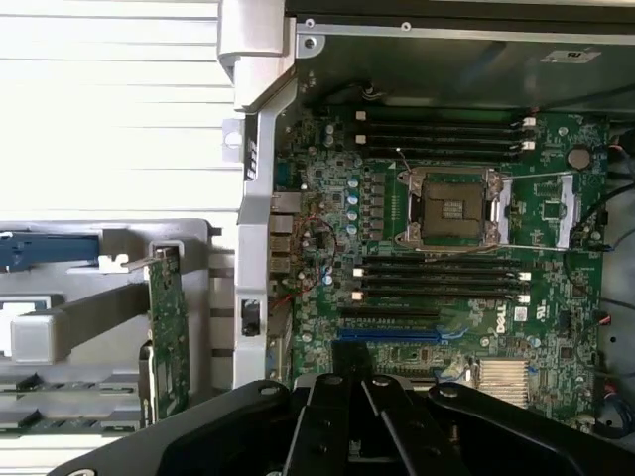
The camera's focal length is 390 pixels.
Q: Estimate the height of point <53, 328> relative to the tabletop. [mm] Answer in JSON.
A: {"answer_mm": 143}
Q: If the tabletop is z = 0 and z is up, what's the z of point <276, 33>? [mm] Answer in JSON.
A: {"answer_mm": 168}
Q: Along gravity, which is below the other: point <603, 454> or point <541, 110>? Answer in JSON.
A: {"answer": "point <541, 110>"}
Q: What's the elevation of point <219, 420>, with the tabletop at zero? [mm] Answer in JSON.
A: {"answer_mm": 287}
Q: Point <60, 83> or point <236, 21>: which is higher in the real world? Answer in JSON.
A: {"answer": "point <236, 21>"}
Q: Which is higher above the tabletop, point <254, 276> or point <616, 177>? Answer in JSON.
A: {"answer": "point <254, 276>"}
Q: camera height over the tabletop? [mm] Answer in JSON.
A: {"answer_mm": 374}
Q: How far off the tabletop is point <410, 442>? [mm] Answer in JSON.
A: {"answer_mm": 298}
